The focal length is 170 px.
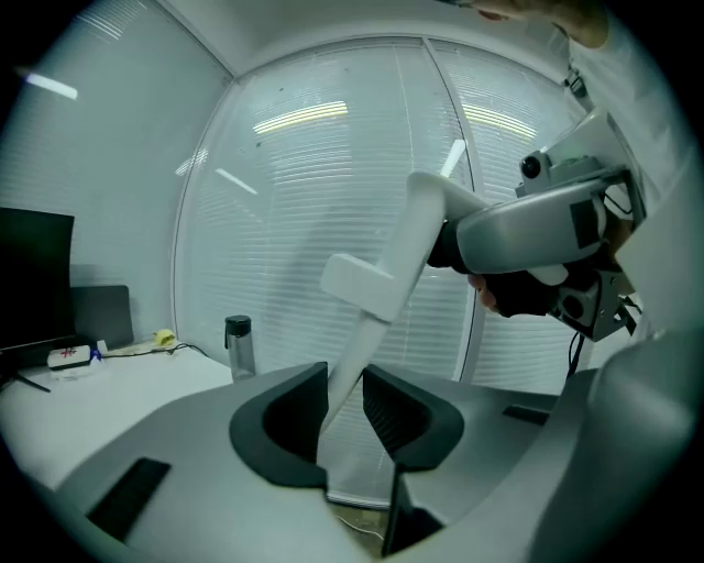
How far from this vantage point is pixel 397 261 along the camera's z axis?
70 mm

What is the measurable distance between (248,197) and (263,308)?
38.5 centimetres

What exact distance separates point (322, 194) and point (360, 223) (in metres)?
0.142

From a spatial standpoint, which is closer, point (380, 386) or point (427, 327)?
point (380, 386)

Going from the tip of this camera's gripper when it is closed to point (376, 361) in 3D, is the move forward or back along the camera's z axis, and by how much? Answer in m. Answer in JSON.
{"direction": "forward", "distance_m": 0.311}

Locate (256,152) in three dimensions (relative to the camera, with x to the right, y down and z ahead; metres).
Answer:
(-0.345, -0.488, 0.472)

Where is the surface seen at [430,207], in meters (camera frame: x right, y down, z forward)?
(0.036, -0.034, 0.066)

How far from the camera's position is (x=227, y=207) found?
1.652 ft

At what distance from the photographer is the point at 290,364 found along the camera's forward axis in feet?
1.555

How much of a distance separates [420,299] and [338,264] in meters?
0.378

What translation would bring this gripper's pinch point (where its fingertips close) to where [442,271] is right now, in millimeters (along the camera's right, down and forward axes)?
(226, -84, 277)

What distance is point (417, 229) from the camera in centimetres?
6.8

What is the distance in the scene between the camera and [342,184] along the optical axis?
1.387 ft

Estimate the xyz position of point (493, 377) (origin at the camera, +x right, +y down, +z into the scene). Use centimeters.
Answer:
(41.3, 27.3, 35.0)

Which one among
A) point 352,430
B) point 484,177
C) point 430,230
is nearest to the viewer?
point 430,230

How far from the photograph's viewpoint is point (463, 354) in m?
0.370

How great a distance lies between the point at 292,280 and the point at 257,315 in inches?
6.81

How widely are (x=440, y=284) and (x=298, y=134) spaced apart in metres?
0.653

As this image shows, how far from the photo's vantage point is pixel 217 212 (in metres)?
0.515

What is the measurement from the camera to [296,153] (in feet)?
1.455

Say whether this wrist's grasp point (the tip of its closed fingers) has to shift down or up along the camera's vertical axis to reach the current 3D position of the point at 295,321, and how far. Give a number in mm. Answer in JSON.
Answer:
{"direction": "down", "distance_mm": 59}

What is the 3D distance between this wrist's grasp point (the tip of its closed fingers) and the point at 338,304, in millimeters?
332

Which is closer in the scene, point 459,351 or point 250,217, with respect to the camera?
point 459,351

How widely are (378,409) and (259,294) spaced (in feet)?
1.661

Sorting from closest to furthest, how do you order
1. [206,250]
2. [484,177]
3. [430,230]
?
[430,230] → [484,177] → [206,250]

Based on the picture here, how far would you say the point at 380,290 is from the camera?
0.071 m

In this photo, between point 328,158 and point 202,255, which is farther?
point 202,255
